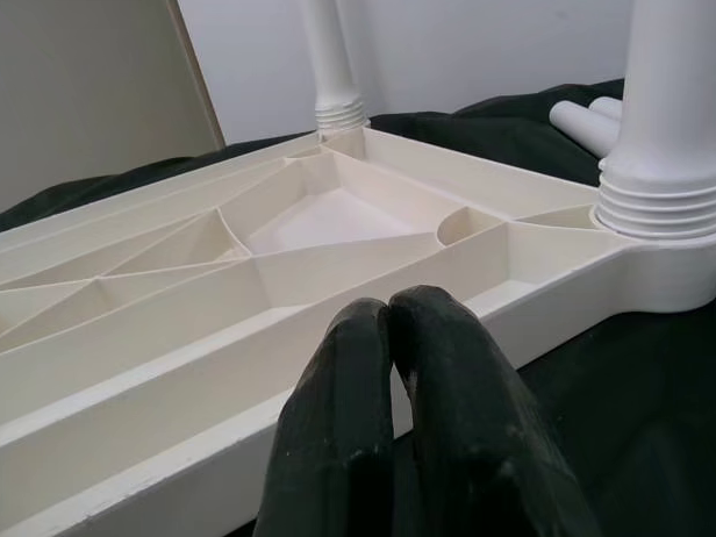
Prompt: Let me check the distance from the surface at <578, 237> to the surface at <686, 128>.
a. 11.0 centimetres
b. 5.7 centimetres
Response: b

Prompt: Let me check the distance from the surface at <5, 367> to the surface at <679, 227>.
a. 17.0 centimetres
b. 9.9 centimetres
c. 29.3 centimetres
Response: c

Prompt: Let me check the distance from the surface at <643, 181> to the surface at <674, 72>.
a. 4.1 centimetres
b. 2.3 centimetres
Response: a

Prompt: Depth to the surface at <33, 341>, please.
a. 62.1 centimetres
b. 37.4 centimetres
c. 22.5 centimetres
d. 13.6 centimetres
Response: c

Prompt: What's the range from the camera to the surface at <674, 72>?
a. 17.6 centimetres
b. 8.3 centimetres
Response: a

Prompt: How far back from the lens is the surface at <5, 367>?
a. 12.2 centimetres
b. 20.7 centimetres
c. 35.2 centimetres
Response: b

Prompt: For this image, determine the depth of the surface at <686, 128>.
a. 8.6 centimetres
b. 18.2 centimetres
Response: b

